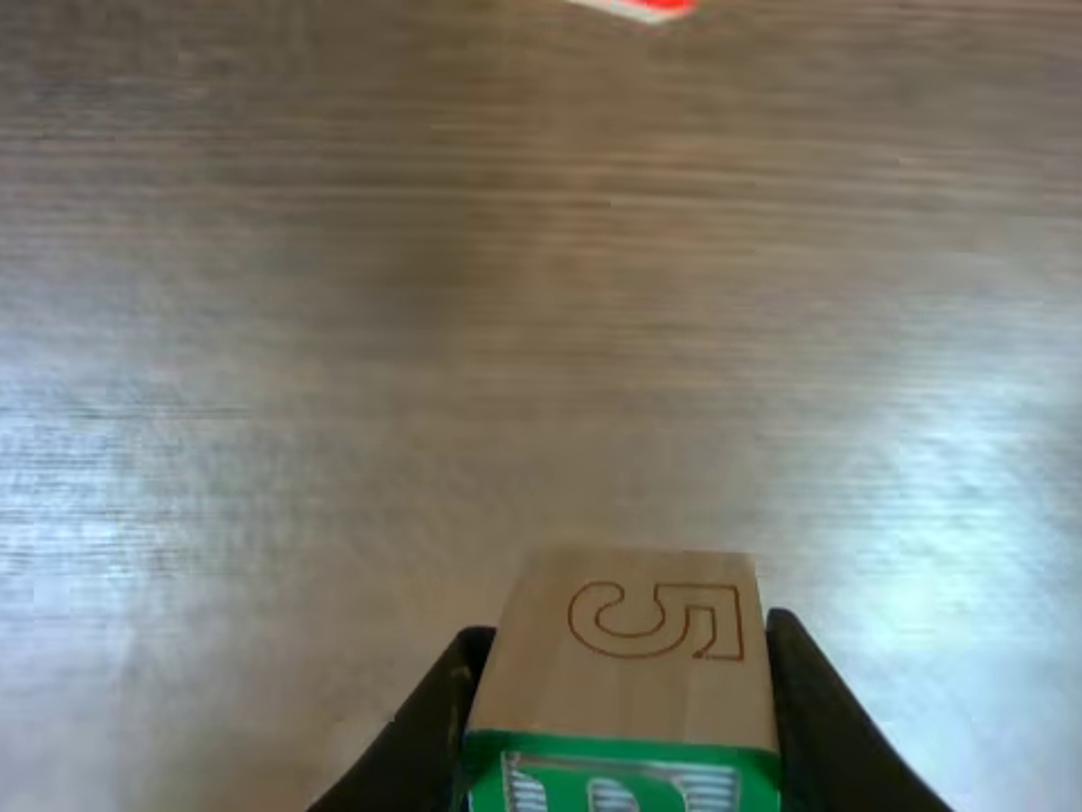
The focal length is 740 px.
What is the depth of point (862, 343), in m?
0.144
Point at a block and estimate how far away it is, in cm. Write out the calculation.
Location: (623, 713)
Endpoints: (483, 680), (769, 680)
Apparent size = 769 − 483 = 286 px
True size ≈ 3.0 cm
Distance = focal length × true size / apparent size = 740 × 3.0 / 286 = 7.8 cm
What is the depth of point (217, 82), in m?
0.121
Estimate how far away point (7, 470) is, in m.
0.151
